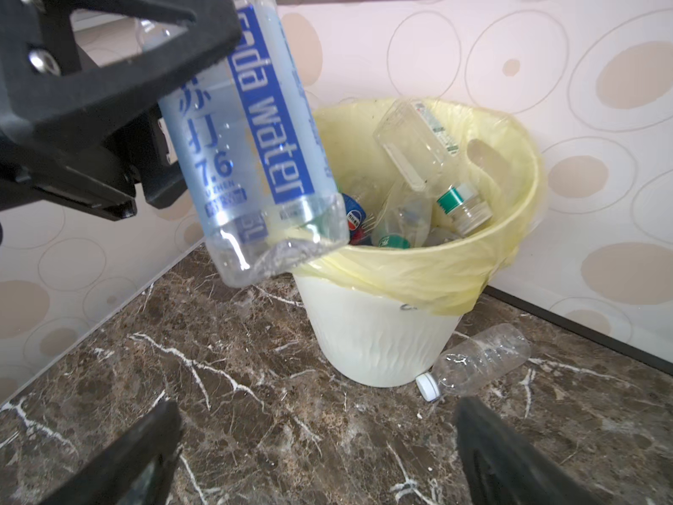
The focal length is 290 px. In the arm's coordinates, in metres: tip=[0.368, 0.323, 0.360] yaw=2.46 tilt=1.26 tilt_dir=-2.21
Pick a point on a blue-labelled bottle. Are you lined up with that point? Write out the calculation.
Blue-labelled bottle: at (240, 124)
Spot straight below the gripper: below the picture
Offset right in the picture ~ -0.020 m
Offset up in the picture ~ 0.075 m
Picture right, in the arm's axes = (cos(yaw), sin(yaw)) = (cos(2.46), sin(2.46)) = (-0.777, 0.630)
Picture up, in the arm's axes = (-sin(yaw), cos(yaw)) = (-0.630, -0.777)
Move = offset right * picture right + offset up * picture up = -0.020 * (-0.777, 0.630) + 0.075 * (-0.630, -0.777) = (-0.032, -0.071) m
Target = tip + move = (0.368, 0.323) + (-0.032, -0.071) = (0.336, 0.252) m
Distance to move = sqrt((-0.032)**2 + (-0.071)**2) = 0.078 m
Lined up (within 0.02 m)? 0.078 >= 0.02, so no
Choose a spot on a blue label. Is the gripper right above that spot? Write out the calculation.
Blue label: at (254, 78)
Spot straight below the gripper: below the picture
Offset right in the picture ~ -0.014 m
Offset up in the picture ~ 0.088 m
Picture right, in the arm's axes = (cos(yaw), sin(yaw)) = (cos(2.46), sin(2.46)) = (-0.777, 0.630)
Picture up, in the arm's axes = (-sin(yaw), cos(yaw)) = (-0.630, -0.777)
Move = offset right * picture right + offset up * picture up = -0.014 * (-0.777, 0.630) + 0.088 * (-0.630, -0.777) = (-0.045, -0.077) m
Target = tip + move = (0.368, 0.323) + (-0.045, -0.077) = (0.323, 0.246) m
Distance to move = sqrt((-0.045)**2 + (-0.077)**2) = 0.089 m
Lined up (within 0.02 m)? 0.089 >= 0.02, so no
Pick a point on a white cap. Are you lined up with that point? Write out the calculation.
White cap: at (426, 382)
Spot straight below the gripper: below the picture
Offset right in the picture ~ 0.118 m
Offset up in the picture ~ 0.129 m
Picture right, in the arm's axes = (cos(yaw), sin(yaw)) = (cos(2.46), sin(2.46)) = (-0.777, 0.630)
Picture up, in the arm's axes = (-sin(yaw), cos(yaw)) = (-0.630, -0.777)
Move = offset right * picture right + offset up * picture up = 0.118 * (-0.777, 0.630) + 0.129 * (-0.630, -0.777) = (-0.173, -0.026) m
Target = tip + move = (0.368, 0.323) + (-0.173, -0.026) = (0.195, 0.297) m
Distance to move = sqrt((-0.173)**2 + (-0.026)**2) = 0.175 m
Lined up (within 0.02 m)? 0.175 >= 0.02, so no
